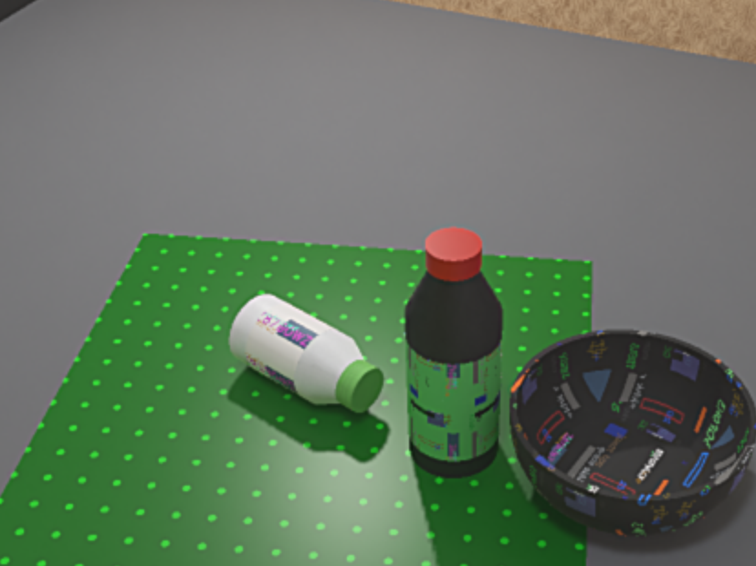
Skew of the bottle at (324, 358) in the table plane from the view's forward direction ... 47°
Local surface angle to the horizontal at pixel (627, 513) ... 84°
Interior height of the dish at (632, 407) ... 5 centimeters
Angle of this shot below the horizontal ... 37°
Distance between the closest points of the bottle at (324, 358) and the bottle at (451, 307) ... 3 centimeters
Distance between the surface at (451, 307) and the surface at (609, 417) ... 16 centimeters
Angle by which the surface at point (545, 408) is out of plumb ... 28°
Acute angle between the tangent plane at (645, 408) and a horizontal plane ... 49°
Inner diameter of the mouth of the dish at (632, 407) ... 13 centimeters
